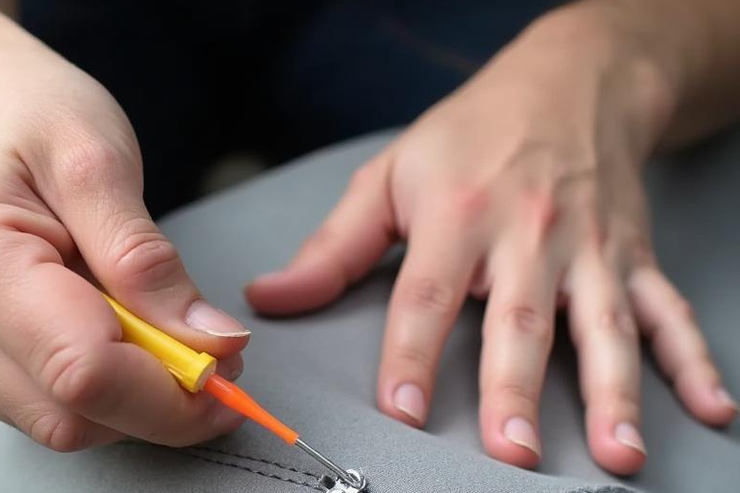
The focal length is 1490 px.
- viewer distance to the yellow applicator tool at (219, 386) (cm): 57
